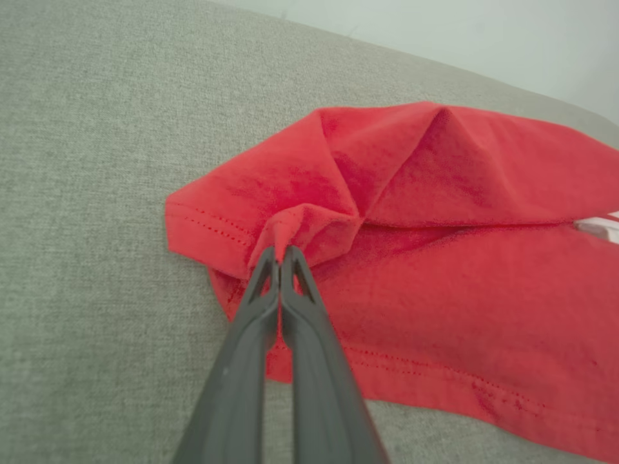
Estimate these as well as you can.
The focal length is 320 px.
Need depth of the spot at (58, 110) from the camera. 127 mm
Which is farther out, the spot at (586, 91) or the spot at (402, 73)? the spot at (586, 91)
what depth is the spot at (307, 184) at 117 mm
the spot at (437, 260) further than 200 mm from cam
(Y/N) N
